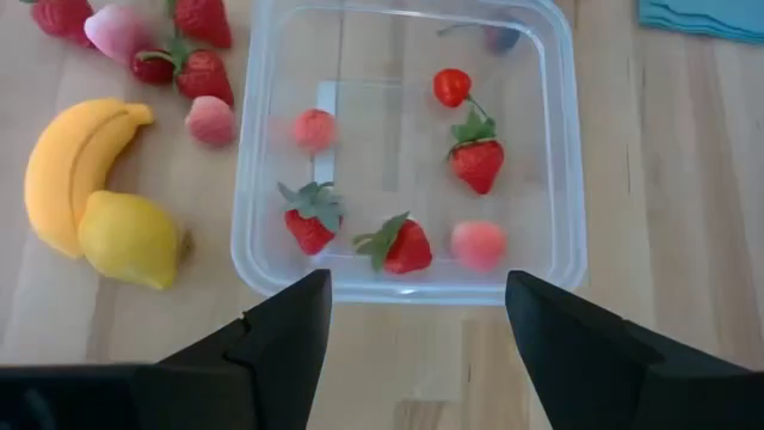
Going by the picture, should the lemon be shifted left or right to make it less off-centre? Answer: right
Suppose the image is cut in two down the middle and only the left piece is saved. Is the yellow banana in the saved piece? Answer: yes
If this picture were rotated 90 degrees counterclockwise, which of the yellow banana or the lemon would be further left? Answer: the yellow banana
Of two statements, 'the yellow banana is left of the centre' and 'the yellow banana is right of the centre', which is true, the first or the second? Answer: the first
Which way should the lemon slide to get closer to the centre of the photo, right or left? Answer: right
